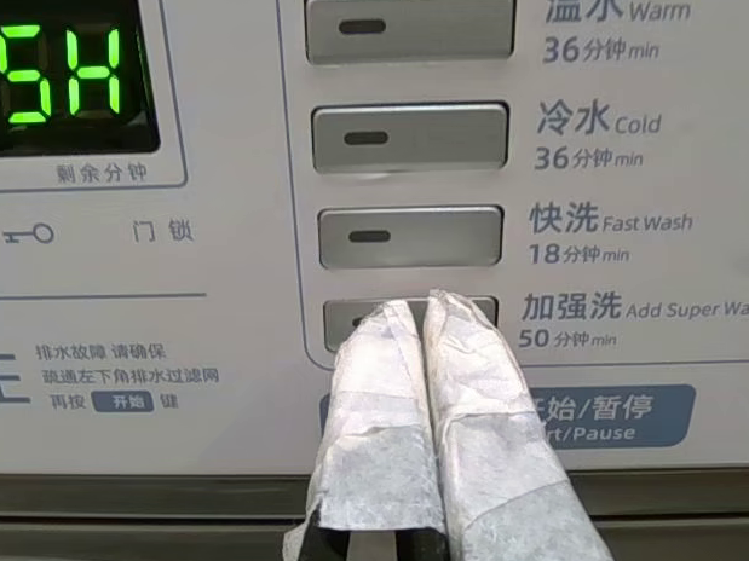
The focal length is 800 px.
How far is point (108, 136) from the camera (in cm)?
12.4
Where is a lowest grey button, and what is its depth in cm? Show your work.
Position in the image: (445, 134)
Edge pixels: (314, 140), (506, 135)
Apparent size = sqrt((506 - 314)**2 + (140 - 135)**2) = 192 px
Physical size ~ 3.0 cm
Distance = focal length * physical size / apparent size = 800 * 3.0 / 192 = 12.5 cm
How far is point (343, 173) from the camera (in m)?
0.125
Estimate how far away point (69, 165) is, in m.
0.126
